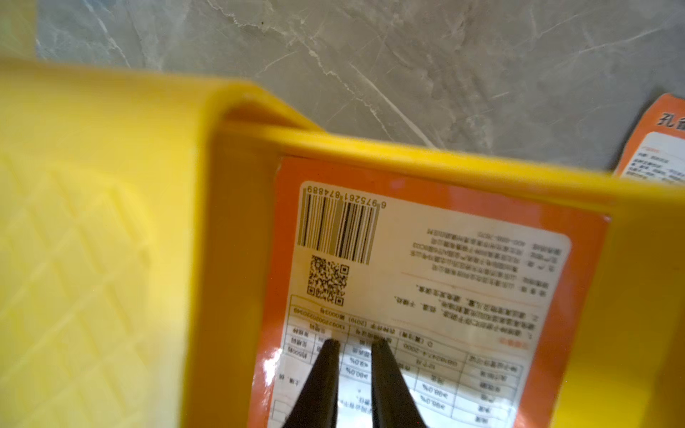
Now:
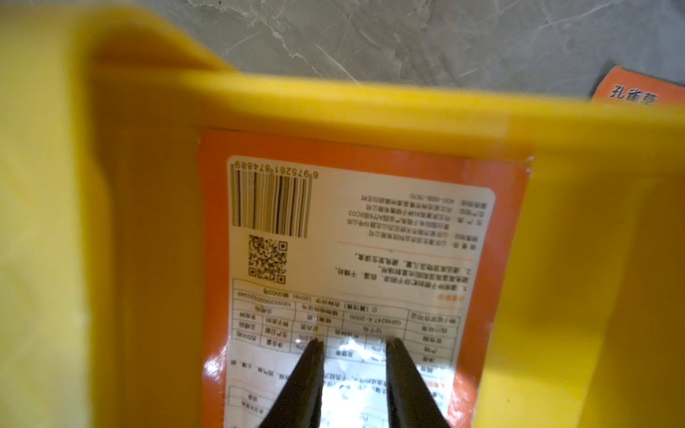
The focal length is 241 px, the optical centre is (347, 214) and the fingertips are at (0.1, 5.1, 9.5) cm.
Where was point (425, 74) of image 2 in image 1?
[457, 94]
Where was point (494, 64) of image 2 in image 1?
[530, 87]
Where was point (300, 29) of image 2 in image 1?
[335, 48]
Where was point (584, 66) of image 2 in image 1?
[628, 91]
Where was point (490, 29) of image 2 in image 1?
[526, 52]
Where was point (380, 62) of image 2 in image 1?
[412, 82]
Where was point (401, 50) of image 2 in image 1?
[433, 70]
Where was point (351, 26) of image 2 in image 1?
[385, 47]
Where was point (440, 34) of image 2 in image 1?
[474, 56]
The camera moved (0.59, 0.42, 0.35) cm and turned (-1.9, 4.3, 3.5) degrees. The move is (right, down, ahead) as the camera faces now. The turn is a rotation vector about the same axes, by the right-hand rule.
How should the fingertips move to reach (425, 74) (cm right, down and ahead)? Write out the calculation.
Same point in image 1: (457, 94)
Lens distortion: small
Corrected for the turn = (457, 94) rotated by (1.9, -4.3, -3.5) degrees = (430, 82)
Shift in y = 82 - 74 = 8 px, too small to triangulate
Estimated depth ≈ 21.7 cm
Right of the camera ≈ 7.0 cm
Down from the camera ≈ -11.8 cm
Offset = (right, down, depth) - fingertips = (7.0, -11.8, 21.7) - (0.1, 5.1, 9.5) = (6.9, -16.9, 12.2) cm
If I closed now, would that point be between the fingertips? no
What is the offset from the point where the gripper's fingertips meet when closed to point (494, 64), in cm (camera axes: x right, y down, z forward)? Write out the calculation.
Same point in image 1: (530, 87)
Lens distortion: small
Corrected for the turn = (530, 87) rotated by (1.9, -4.3, -3.5) degrees = (498, 73)
Shift in y = 73 - 64 = 9 px, too small to triangulate
Estimated depth ≈ 20.5 cm
Right of the camera ≈ 12.5 cm
Down from the camera ≈ -12.0 cm
Offset = (right, down, depth) - fingertips = (12.5, -12.0, 20.5) - (0.1, 5.1, 9.5) = (12.4, -17.1, 11.0) cm
If I closed now, would that point be between the fingertips? no
